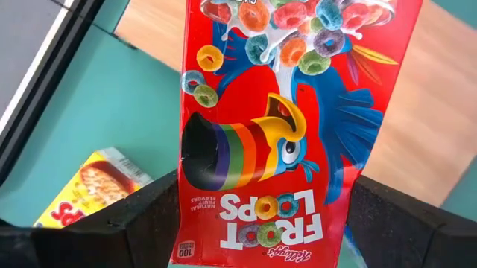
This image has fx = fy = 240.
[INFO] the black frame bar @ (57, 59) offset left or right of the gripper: Left 8.8 inches.
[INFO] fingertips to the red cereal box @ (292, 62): 2.1 inches.
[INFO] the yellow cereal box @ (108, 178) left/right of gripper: Left.
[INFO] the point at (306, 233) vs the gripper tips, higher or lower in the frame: Lower.
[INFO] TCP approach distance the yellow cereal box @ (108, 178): 5.2 inches.
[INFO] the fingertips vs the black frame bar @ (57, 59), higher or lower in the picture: Lower.
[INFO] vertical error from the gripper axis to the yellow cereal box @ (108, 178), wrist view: Down 3.0 inches.
